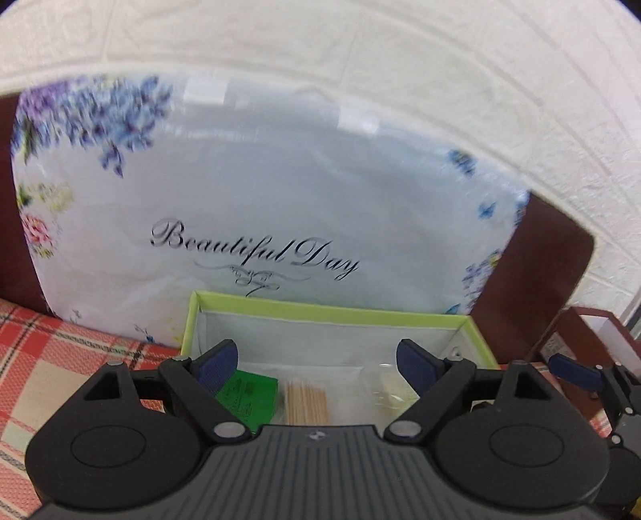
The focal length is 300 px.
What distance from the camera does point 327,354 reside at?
288mm

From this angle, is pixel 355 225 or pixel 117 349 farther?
pixel 117 349

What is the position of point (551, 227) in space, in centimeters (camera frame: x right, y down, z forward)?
(26.3, -4.9, 25.5)

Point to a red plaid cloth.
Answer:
[60, 360]

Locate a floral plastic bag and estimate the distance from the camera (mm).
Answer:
[281,208], 214 mm

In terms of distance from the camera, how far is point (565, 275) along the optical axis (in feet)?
0.99

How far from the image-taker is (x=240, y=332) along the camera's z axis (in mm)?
255

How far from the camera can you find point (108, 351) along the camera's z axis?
0.25 meters

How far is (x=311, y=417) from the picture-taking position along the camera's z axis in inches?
9.63

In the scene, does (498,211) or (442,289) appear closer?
(498,211)

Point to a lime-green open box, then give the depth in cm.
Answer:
(329,310), 25.5 cm

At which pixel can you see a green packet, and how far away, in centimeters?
(246, 394), 23.7 centimeters

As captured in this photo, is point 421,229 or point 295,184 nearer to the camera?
point 295,184

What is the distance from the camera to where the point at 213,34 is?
15.3cm

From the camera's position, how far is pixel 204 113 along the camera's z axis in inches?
6.61

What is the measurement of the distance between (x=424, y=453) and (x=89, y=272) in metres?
0.29

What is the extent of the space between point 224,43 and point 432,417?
9.44 inches

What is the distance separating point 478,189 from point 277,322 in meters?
0.21

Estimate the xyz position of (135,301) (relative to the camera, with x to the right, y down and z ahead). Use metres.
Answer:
(-0.175, 0.030, 0.248)

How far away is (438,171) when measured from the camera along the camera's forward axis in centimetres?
21.0

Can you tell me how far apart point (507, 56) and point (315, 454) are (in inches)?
12.15
